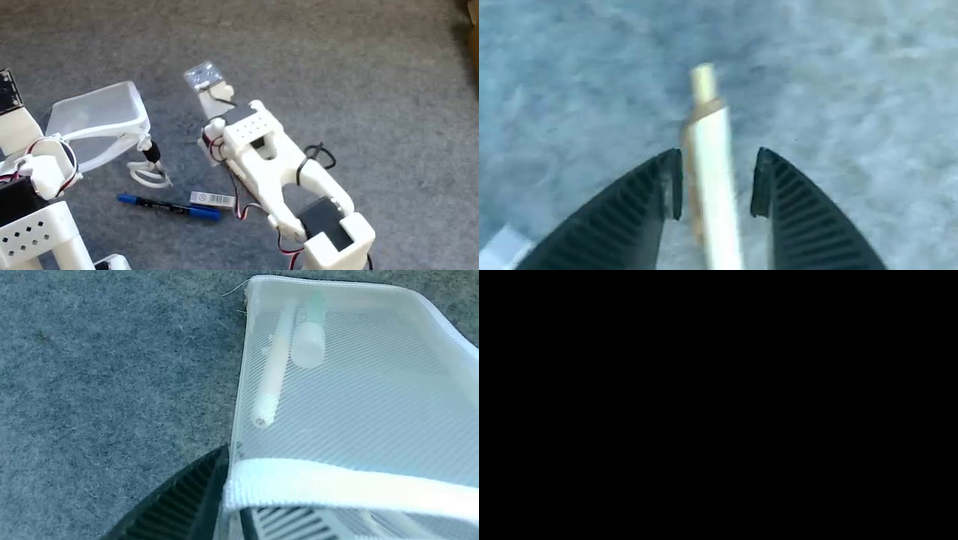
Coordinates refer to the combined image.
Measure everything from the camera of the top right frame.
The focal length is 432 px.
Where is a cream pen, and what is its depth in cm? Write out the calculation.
Pixel: (709, 145)
Endpoints: (687, 190), (734, 185)
Size in pixels = √((734 − 687)² + (190 − 185)²) = 47 px
Actual size ≈ 1.5 cm
Distance from the camera = focal length × actual size / size in pixels = 432 × 1.5 / 47 = 13.8 cm
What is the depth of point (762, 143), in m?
0.14
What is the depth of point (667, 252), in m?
0.14
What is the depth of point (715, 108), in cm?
13.5
